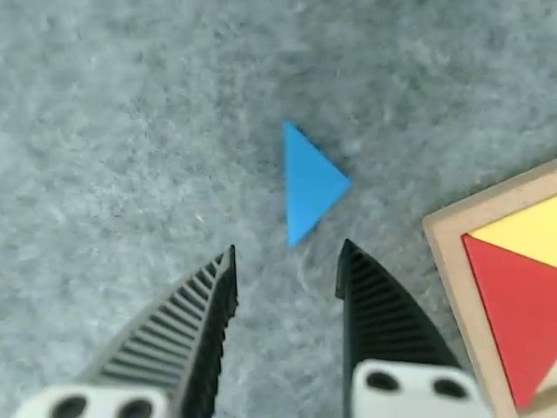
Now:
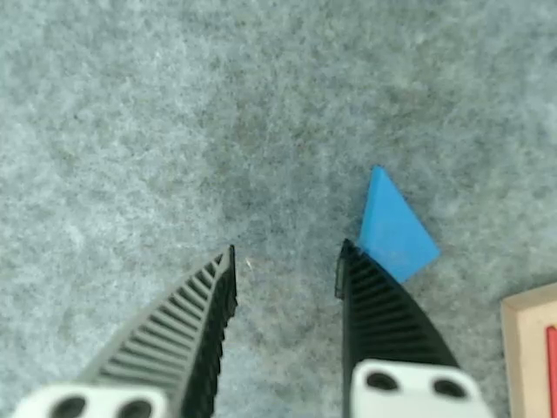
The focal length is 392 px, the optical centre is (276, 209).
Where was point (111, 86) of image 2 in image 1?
[62, 91]
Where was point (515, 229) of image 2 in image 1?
[421, 155]
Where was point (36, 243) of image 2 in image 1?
[31, 225]
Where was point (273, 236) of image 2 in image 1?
[216, 192]
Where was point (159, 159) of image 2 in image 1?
[111, 143]
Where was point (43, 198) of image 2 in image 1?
[29, 189]
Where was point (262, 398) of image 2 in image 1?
[236, 330]
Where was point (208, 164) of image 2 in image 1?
[150, 140]
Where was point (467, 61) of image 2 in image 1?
[345, 18]
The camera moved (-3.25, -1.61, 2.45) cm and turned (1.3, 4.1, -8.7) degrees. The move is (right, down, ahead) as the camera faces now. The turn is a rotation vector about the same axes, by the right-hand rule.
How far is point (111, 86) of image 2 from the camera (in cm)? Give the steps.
Match in image 1: (62, 91)
Lens distortion: small
Without the rotation = (62, 91) rotated by (-1.3, -4.1, 8.7) degrees = (47, 62)
Shift in x = 47 − 111 = -64 px
Pixels from centre = 47 − 276 = -229 px
Depth = (focal length × move right − pixels from centre × move ahead) / shift = (392 × (-3.25) − (-229) × 2.45) / (-64) = (-1274 − (-561.05)) / (-64) = -712.95 / (-64) = 11.1 cm
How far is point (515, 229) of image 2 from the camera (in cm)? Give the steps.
Match in image 1: (421, 155)
Lens distortion: small
Without the rotation = (421, 155) rotated by (-1.3, -4.1, 8.7) degrees = (395, 185)
Shift in x = 395 − 515 = -120 px
Pixels from centre = 395 − 276 = 119 px
Depth = (focal length × move right − pixels from centre × move ahead) / shift = (392 × (-3.25) − 119 × 2.45) / (-120) = (-1274 − 291.55) / (-120) = -1565.55 / (-120) = 13.0 cm
